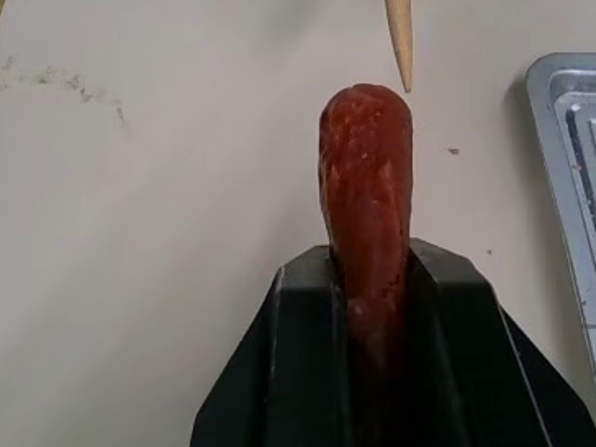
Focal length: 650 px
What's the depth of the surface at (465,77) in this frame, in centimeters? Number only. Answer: 22.0
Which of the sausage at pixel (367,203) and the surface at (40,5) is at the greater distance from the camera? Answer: surface at (40,5)
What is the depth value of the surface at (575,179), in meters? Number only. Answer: 0.194
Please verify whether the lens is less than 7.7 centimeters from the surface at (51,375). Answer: nope
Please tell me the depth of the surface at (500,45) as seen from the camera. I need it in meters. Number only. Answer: 0.228
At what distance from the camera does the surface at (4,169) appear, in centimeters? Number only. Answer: 19.3
